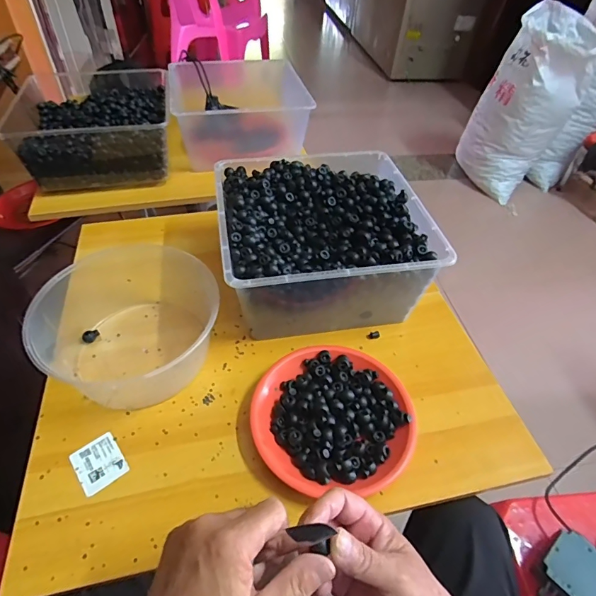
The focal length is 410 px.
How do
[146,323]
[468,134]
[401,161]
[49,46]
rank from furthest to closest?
[401,161] → [468,134] → [49,46] → [146,323]

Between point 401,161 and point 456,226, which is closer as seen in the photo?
point 456,226

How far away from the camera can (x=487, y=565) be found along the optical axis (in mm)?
440

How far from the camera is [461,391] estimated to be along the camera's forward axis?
0.553m

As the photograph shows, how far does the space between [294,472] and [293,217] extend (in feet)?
1.172

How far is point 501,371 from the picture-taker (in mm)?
1118

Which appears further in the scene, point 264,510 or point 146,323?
point 146,323

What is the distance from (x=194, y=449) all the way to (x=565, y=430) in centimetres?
94.9

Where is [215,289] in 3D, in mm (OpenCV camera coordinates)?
(-110, -11, 542)

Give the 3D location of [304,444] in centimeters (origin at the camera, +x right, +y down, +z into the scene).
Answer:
(0.8, 17.2, 48.5)

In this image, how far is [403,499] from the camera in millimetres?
466

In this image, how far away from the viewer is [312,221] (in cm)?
62.4

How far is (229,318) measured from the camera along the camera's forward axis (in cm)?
62.3

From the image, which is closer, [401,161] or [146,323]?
[146,323]

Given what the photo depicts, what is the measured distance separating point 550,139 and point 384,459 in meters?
1.559

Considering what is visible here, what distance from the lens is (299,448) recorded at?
486 millimetres

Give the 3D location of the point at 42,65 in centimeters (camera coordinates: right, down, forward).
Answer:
(-79.5, -72.5, 125.2)

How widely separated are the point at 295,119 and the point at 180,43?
4.617 feet

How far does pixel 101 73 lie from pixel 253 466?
1.031 m

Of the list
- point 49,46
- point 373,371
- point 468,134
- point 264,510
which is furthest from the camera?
point 468,134

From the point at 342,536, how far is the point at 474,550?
0.761ft

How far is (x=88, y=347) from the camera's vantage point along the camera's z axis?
1.907 feet

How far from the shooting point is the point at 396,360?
0.590 m
